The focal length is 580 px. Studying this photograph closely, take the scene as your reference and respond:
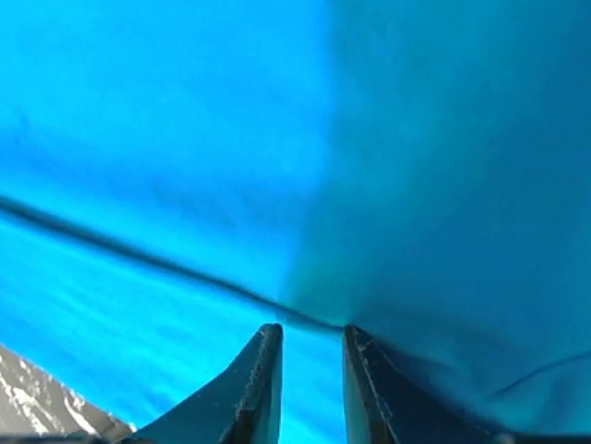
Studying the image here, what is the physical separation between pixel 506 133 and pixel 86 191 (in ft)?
0.452

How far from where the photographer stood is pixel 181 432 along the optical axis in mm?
79

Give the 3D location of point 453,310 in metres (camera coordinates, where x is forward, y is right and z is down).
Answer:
(0.121, 0.034, 0.019)

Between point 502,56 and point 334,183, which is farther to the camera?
point 334,183

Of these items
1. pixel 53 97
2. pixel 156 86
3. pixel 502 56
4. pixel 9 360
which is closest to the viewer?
pixel 502 56

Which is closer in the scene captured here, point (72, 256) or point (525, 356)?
point (525, 356)

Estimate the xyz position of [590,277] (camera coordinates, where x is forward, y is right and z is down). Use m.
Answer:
(0.097, 0.051, 0.010)

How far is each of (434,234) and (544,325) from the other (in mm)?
27

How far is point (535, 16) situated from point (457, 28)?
0.042 ft

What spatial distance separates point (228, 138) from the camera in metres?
0.139

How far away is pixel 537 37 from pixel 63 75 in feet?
0.424

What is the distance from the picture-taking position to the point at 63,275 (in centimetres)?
23.2

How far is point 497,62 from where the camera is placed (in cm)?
9.4

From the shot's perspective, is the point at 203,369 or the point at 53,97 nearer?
the point at 53,97

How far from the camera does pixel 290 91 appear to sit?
0.122 meters

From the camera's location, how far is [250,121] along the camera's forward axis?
5.20 inches

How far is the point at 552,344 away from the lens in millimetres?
108

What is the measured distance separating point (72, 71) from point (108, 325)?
0.109 metres

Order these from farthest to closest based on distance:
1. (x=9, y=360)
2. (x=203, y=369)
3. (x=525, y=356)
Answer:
(x=9, y=360) → (x=203, y=369) → (x=525, y=356)

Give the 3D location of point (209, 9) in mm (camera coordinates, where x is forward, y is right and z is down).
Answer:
(126, -18, -45)

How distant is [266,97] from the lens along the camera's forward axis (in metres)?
0.126

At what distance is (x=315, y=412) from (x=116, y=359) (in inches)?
4.19

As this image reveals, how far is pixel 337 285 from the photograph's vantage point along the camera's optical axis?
0.141 metres
